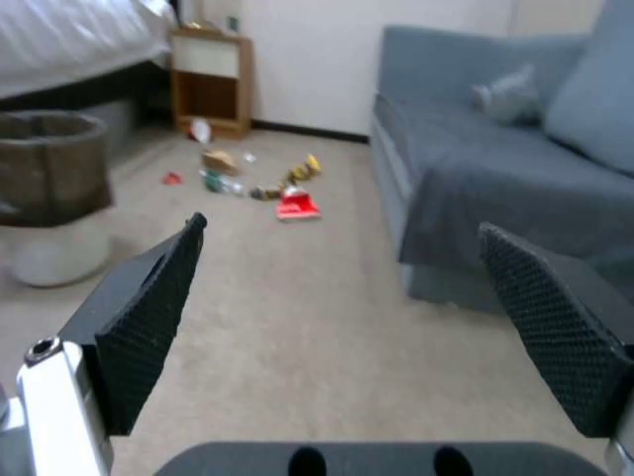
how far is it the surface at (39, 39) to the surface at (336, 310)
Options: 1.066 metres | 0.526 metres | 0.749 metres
1.066 metres

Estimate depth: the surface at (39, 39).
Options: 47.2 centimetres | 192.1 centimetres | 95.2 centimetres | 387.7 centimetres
95.2 centimetres

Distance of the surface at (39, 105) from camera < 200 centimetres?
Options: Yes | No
Yes

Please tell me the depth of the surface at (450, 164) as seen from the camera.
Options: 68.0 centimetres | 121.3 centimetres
68.0 centimetres

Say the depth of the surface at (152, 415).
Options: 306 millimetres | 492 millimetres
492 millimetres

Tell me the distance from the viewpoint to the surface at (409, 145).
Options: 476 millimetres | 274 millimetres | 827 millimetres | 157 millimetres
827 millimetres

